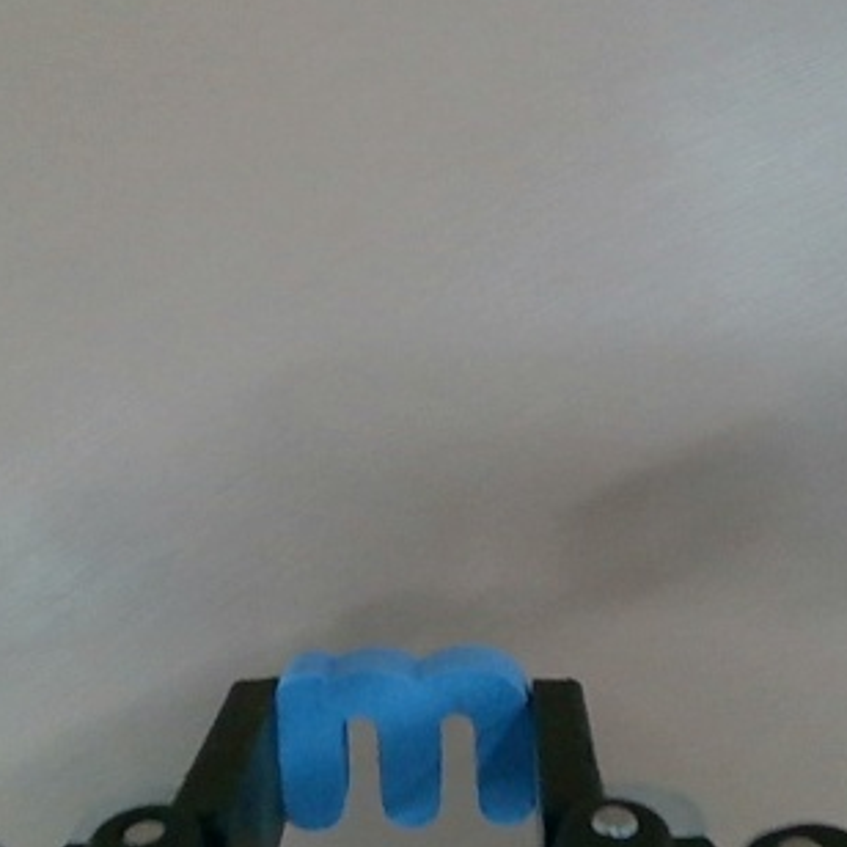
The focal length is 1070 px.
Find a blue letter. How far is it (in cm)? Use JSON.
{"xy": [402, 738], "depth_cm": 14.5}
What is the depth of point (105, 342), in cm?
23.4
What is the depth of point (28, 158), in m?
0.236
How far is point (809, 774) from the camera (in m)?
0.211
